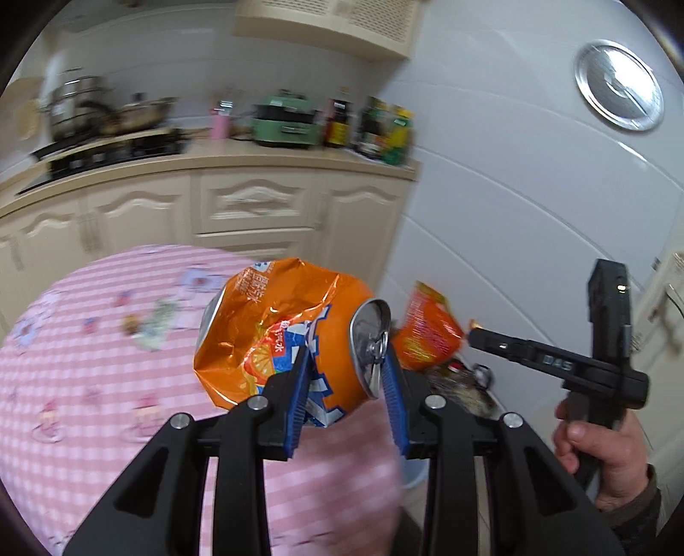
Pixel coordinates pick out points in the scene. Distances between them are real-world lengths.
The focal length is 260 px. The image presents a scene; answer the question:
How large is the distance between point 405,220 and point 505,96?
67.8 cm

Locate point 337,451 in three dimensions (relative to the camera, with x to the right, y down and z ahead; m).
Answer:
(-0.006, 0.143, 0.198)

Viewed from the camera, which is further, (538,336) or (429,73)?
(429,73)

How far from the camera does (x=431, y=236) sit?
0.973 metres

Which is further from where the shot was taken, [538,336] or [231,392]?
[538,336]

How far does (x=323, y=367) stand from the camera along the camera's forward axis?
10.6 centimetres

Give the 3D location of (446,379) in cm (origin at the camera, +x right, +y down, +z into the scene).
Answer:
(36.3, 32.8, 84.4)

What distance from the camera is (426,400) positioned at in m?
0.075

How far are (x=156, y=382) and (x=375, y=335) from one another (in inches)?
9.09

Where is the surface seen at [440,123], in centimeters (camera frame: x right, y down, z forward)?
(36.8, -62.5, 82.0)

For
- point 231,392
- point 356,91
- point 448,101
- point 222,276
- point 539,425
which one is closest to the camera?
point 231,392

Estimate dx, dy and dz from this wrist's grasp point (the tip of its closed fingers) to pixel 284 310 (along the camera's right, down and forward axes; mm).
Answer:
(-32, -22, 8)

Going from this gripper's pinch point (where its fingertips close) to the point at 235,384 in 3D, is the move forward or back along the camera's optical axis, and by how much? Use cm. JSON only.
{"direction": "back", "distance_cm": 2.0}

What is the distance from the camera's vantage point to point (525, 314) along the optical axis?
2.157 ft

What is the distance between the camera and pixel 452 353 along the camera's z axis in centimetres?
89.6

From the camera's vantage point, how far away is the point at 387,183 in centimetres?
95.8

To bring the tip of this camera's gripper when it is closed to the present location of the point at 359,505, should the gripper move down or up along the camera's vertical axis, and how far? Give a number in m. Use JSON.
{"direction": "down", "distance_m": 0.143}

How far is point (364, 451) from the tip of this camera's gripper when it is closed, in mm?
134

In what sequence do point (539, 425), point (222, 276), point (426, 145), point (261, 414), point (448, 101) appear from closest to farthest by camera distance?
point (261, 414) → point (222, 276) → point (539, 425) → point (448, 101) → point (426, 145)

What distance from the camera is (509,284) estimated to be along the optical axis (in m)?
0.703

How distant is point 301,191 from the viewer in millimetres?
836

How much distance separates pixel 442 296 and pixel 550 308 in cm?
42.9

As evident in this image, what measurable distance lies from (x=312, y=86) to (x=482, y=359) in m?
1.437

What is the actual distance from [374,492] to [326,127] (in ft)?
3.921

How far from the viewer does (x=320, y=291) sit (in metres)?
0.141

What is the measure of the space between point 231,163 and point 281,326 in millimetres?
725
